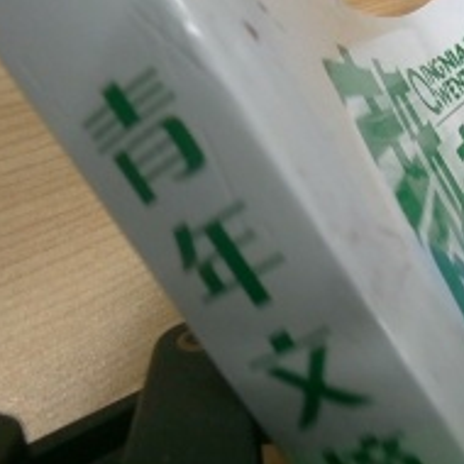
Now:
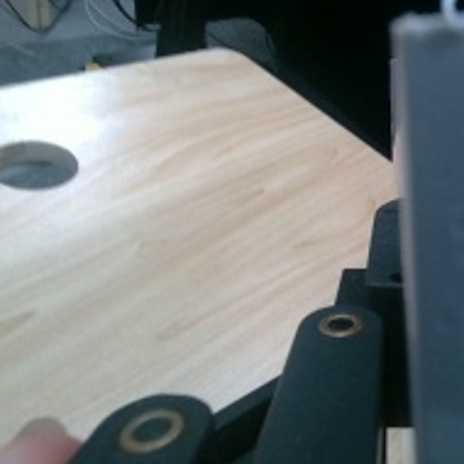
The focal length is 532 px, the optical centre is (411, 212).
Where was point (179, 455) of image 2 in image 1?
on the gripper
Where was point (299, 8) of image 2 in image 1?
out of view
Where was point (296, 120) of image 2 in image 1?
out of view
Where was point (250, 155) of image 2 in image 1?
out of view
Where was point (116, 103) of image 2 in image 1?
out of view
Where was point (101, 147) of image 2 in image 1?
out of view
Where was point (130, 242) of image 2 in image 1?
out of view
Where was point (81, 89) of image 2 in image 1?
out of view
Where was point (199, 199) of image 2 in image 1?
out of view
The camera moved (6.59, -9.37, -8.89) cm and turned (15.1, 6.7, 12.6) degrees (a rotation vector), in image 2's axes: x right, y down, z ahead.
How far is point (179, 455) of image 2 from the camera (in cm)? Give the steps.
Same point in image 1: it moves with the camera, so can't triangulate
Estimated depth ≈ 6.2 cm
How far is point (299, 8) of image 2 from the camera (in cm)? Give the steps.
Same point in image 1: out of view, so can't triangulate
Estimated depth ≈ 148.1 cm
